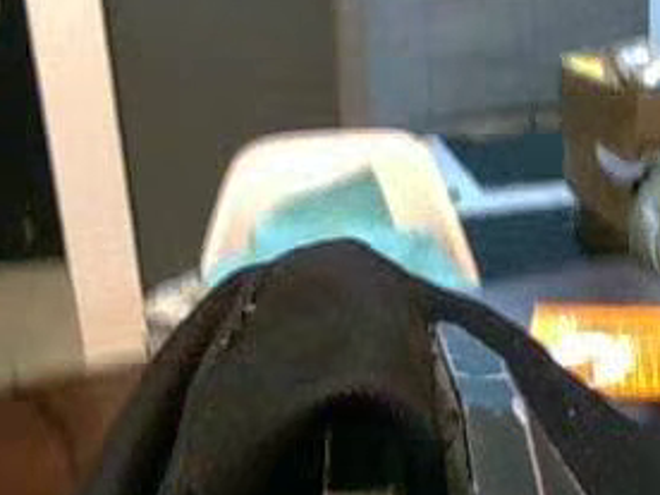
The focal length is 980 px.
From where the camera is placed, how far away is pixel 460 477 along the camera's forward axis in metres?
0.083

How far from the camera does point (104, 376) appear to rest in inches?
29.19

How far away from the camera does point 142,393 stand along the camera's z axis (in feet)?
0.391

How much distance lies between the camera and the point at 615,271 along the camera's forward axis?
830 mm

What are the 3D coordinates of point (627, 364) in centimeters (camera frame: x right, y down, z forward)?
(20.2, 7.9, 67.5)

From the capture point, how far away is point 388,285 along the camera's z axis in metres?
0.119

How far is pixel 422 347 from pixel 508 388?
0.011 metres

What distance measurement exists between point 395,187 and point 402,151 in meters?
0.047

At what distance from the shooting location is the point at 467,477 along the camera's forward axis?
82 mm

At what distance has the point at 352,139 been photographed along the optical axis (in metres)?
1.185

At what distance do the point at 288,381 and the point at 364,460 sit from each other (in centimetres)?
1.4

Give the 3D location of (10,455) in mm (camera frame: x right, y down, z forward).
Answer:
(-208, 134, 651)

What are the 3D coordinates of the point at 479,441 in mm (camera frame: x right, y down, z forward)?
(13, 17, 86)

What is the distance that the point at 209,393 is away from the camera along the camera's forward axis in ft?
0.337

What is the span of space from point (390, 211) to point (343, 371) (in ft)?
3.450

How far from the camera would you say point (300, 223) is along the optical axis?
112.5 cm
